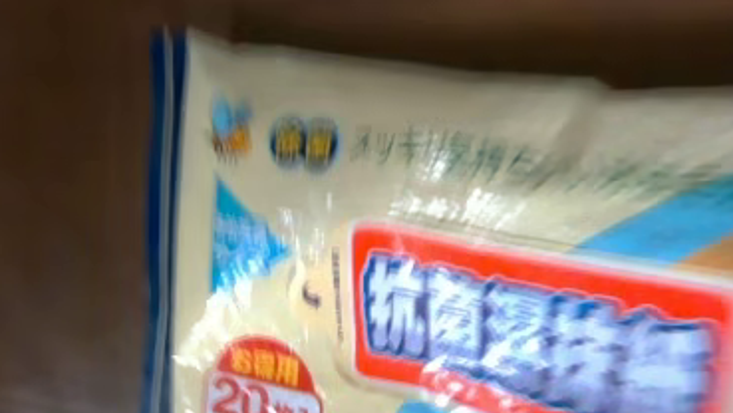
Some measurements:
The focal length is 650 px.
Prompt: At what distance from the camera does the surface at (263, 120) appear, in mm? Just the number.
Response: 168

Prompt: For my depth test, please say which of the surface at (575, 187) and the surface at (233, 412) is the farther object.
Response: surface at (233, 412)

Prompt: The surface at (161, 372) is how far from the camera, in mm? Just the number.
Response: 193

